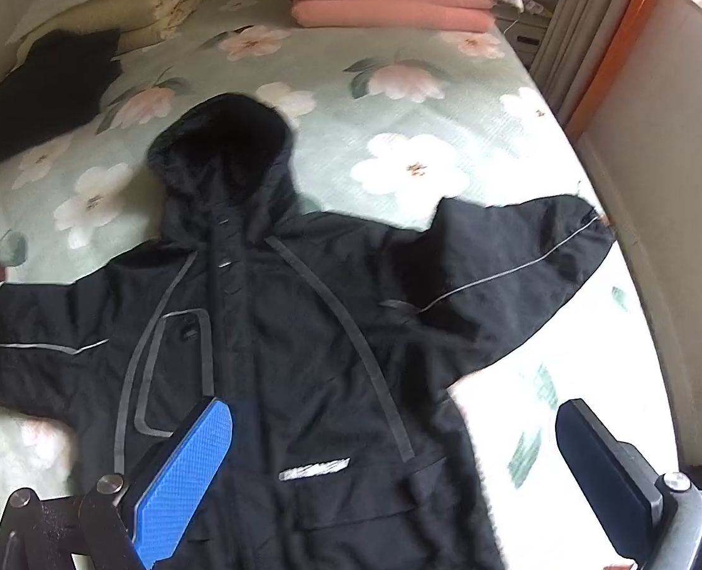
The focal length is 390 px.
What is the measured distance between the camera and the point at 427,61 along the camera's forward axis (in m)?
0.861

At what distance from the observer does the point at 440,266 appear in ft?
1.595

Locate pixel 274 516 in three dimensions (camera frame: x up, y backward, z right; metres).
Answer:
(-0.270, -0.392, -0.097)

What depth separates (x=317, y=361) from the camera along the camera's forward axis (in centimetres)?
48.4

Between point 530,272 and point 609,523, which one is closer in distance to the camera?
point 609,523

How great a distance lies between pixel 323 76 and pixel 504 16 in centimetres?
104.3

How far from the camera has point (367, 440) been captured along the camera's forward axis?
43.5 cm

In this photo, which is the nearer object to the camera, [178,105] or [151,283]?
[151,283]

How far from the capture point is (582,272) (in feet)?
1.766

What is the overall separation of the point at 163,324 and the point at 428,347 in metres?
0.363

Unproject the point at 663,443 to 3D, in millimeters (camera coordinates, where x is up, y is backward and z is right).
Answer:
(-260, -435, 495)

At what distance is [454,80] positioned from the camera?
824mm

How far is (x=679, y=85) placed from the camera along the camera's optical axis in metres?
0.829

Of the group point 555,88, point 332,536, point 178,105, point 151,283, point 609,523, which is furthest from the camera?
point 555,88

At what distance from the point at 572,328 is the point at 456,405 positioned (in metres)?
0.237

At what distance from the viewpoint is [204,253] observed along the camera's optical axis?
54.5 centimetres

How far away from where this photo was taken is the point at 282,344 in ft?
1.626

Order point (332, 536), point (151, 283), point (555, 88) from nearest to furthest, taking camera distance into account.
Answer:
point (332, 536), point (151, 283), point (555, 88)

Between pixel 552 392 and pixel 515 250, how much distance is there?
8.83 inches

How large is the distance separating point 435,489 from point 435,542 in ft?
0.219

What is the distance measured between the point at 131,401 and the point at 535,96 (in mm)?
1054

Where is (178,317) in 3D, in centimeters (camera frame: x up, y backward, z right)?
(-4.4, -50.7, -24.3)
